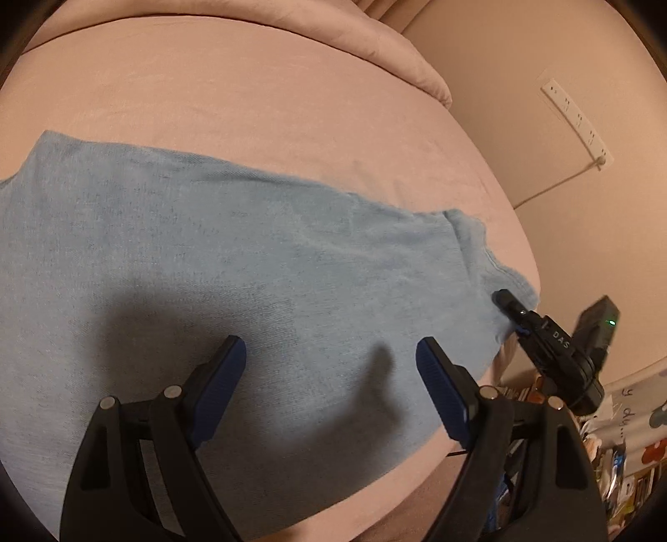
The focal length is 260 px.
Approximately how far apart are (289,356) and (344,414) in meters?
0.04

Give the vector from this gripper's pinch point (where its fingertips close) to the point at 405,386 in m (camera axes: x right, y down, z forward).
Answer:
(0.046, 0.036, 0.014)

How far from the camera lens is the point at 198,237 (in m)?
0.11

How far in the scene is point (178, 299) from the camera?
99mm

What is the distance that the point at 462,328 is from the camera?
0.20 metres

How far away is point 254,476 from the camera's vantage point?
82 mm

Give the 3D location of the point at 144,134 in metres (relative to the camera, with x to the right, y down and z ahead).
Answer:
(-0.128, -0.094, 0.118)

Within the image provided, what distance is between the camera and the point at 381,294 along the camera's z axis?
0.533ft

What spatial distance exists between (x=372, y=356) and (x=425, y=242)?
0.11 m

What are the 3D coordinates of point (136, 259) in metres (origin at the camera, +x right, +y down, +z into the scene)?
(-0.091, -0.007, 0.092)

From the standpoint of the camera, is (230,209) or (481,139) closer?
(230,209)

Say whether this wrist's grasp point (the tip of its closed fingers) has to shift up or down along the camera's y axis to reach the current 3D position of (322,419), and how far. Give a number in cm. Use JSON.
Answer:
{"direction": "down", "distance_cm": 3.7}

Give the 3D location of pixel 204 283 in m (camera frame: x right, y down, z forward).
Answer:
(-0.060, 0.005, 0.108)

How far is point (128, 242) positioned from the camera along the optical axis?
9.1 cm

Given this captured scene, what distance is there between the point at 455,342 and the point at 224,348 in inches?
6.88

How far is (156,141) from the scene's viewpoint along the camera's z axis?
0.12 m

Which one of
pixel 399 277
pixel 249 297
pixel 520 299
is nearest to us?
pixel 249 297

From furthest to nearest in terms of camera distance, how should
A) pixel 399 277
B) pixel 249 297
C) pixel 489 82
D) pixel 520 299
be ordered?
1. pixel 489 82
2. pixel 520 299
3. pixel 399 277
4. pixel 249 297

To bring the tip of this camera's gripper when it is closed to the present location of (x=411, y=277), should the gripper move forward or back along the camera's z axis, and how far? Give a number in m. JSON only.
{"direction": "forward", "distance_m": 0.053}

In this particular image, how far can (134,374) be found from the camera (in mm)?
76

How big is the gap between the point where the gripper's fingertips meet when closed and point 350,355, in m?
0.01

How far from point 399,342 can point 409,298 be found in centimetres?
3.5

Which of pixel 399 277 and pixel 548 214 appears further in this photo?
pixel 548 214

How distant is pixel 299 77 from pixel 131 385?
32.7 centimetres

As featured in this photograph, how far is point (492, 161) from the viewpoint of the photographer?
75.1 cm

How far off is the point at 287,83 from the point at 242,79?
0.05m

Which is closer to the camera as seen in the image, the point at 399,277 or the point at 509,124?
the point at 399,277
